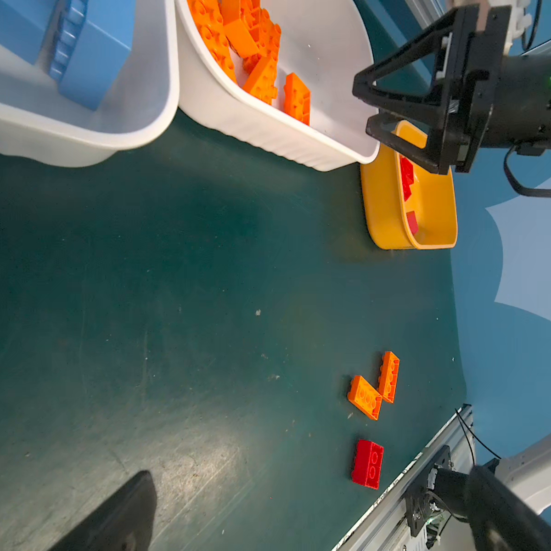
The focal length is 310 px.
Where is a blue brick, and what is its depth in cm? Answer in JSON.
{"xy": [94, 37], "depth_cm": 14.6}
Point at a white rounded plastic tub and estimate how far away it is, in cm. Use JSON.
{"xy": [323, 44], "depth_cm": 35.9}
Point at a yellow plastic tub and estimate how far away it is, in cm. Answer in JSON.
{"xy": [431, 199], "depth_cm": 58.3}
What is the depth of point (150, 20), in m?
0.171
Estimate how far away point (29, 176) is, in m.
0.169
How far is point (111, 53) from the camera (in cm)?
15.4
